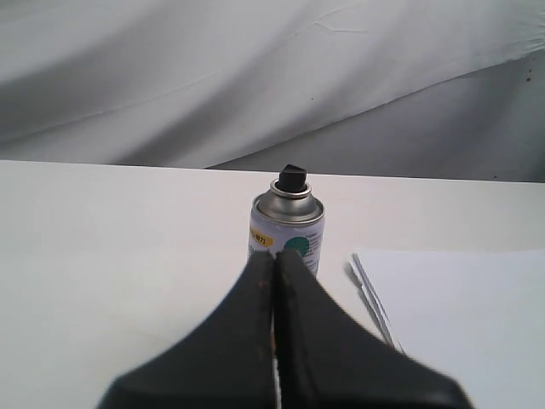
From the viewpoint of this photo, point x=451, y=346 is 0.381 m away.
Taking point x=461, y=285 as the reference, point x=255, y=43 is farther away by 0.392 m.
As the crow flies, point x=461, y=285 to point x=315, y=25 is 0.595 m.
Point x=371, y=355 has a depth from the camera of 0.066 m.
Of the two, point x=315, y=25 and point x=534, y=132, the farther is point x=534, y=132.
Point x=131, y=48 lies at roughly 0.833 m from the camera.
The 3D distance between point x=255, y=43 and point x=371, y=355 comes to 0.853 m.
